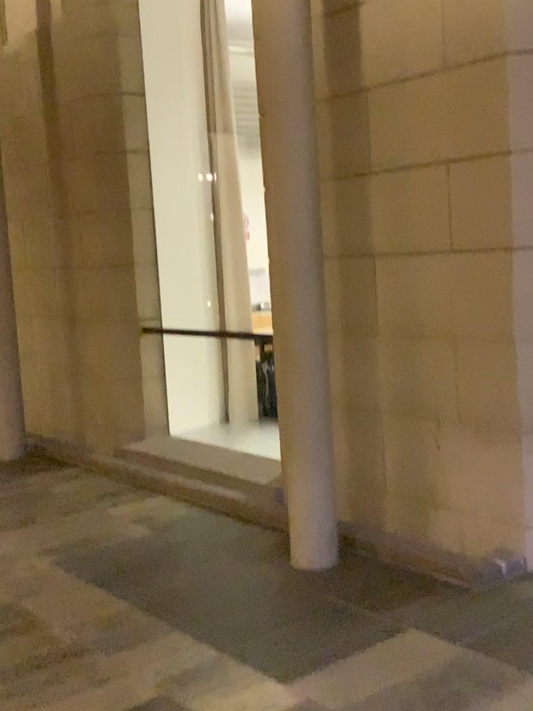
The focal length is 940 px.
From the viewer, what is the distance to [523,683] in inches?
118

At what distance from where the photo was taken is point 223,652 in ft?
11.1

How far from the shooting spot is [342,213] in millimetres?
4628

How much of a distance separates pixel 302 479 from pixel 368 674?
1.15 metres

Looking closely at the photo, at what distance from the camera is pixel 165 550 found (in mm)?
4531

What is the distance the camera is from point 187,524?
4946 mm

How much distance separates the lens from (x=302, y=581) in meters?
4.02

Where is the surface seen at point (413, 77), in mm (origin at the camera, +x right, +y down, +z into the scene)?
(653, -1238, 4135)

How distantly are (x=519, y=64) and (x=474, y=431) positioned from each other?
155cm

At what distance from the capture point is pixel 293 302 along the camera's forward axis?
4099 millimetres

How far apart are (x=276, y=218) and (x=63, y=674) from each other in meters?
2.01

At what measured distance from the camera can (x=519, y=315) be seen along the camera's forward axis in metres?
3.84

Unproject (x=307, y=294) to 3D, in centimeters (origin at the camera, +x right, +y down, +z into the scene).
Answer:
(18, -27, 409)

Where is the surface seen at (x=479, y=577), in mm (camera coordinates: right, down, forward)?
(894, 927, 3939)

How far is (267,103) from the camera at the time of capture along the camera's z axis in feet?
13.2
